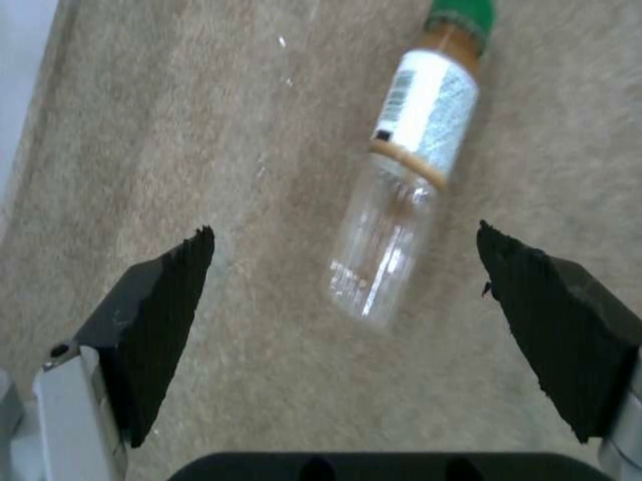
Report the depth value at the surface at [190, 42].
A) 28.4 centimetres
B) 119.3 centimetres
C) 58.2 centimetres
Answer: A)
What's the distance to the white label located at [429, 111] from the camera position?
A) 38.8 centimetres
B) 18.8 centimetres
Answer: B)
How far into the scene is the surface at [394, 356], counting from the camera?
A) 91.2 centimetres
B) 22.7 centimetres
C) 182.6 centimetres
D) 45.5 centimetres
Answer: B)
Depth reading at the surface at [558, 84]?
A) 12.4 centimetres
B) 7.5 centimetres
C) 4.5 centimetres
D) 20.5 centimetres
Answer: D)
